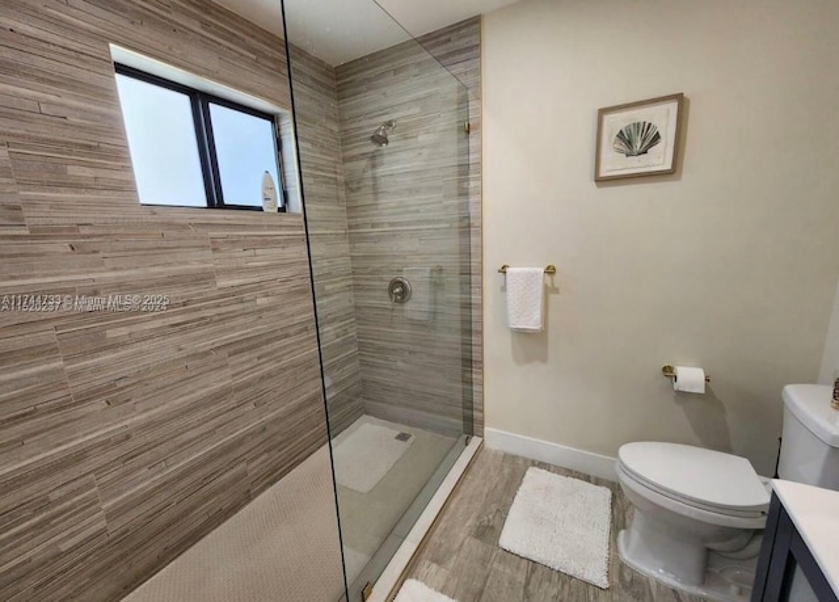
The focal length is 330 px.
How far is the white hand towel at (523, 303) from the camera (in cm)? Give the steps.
Edge pixels: (525, 267), (524, 331)
Actual span ≈ 34.4 cm
Apparent span = √((525 - 524)² + (331 - 267)²) = 64 px
Distance = focal length · actual span / apparent span = 330 · 34.4 / 64 = 177.4 cm
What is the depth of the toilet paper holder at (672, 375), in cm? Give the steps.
Edge pixels: (661, 369), (710, 381)
Actual span ≈ 23.9 cm
Apparent span = √((710 - 661)² + (381 - 369)²) = 50 px
Distance = focal length · actual span / apparent span = 330 · 23.9 / 50 = 157.7 cm
